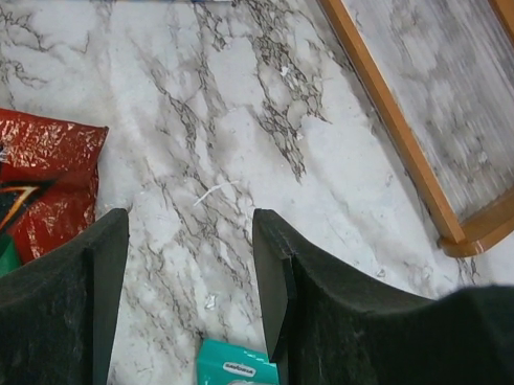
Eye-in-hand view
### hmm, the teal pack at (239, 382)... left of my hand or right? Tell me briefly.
Looks like right.

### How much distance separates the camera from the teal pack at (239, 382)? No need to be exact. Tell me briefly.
28 centimeters, roughly.

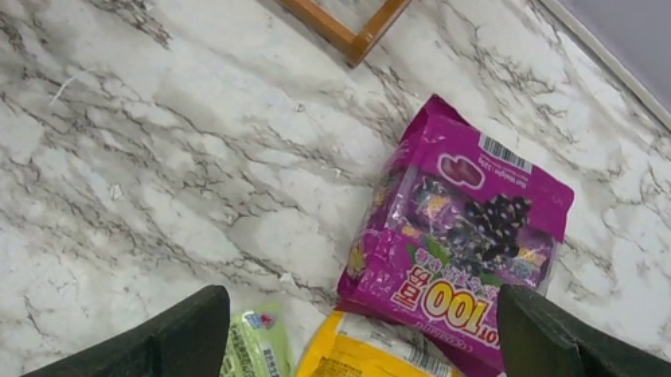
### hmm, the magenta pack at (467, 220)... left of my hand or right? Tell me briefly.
Looks like right.

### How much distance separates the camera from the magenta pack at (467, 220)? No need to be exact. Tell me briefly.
36 centimeters, roughly.

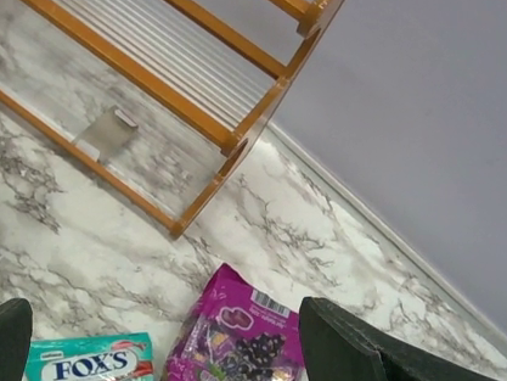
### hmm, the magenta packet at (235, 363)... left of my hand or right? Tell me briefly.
Looks like right.

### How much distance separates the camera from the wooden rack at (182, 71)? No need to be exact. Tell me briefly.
52 centimeters, roughly.

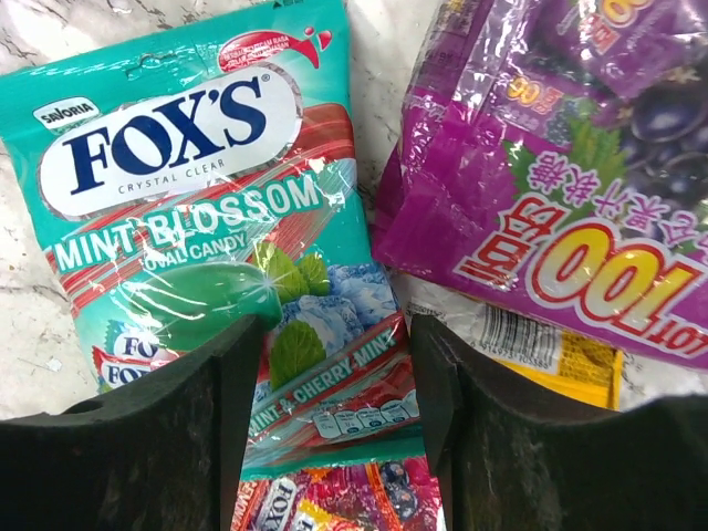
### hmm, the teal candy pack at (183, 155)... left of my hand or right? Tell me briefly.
Looks like left.

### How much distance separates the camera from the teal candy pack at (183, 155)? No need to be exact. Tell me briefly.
14 centimeters, roughly.

